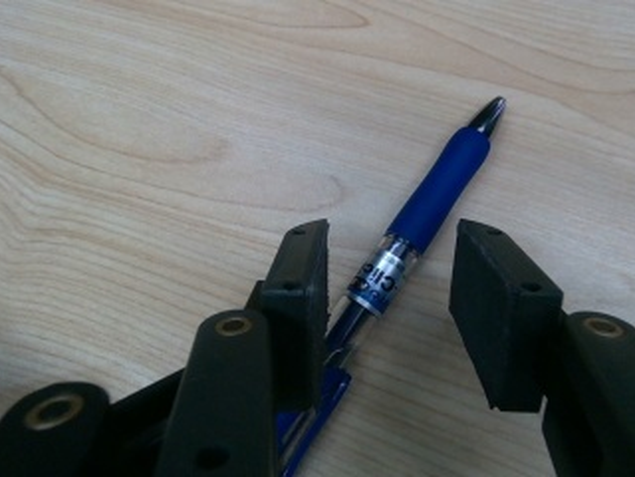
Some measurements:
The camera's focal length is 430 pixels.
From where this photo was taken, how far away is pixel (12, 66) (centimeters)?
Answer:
16.6 cm
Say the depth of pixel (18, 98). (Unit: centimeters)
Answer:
16.0 cm
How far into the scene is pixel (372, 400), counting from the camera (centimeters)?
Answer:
11.0 cm
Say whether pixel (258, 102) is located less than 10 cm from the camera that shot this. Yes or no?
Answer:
No
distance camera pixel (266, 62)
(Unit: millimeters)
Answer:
149 mm
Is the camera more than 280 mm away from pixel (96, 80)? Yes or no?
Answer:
No
